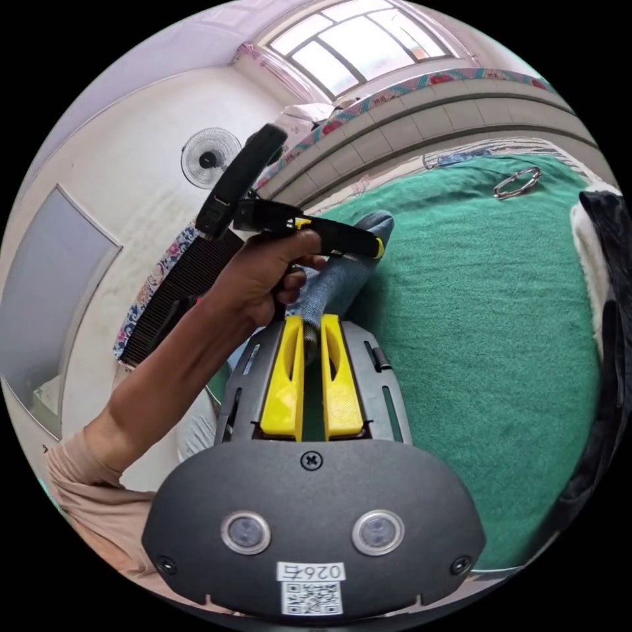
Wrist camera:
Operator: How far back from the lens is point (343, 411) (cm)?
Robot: 6 cm
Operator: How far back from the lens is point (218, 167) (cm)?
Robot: 92 cm
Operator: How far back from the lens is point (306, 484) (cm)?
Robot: 4 cm
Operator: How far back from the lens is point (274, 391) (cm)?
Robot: 7 cm
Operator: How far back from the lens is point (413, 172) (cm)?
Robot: 43 cm
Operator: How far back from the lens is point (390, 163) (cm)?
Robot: 92 cm
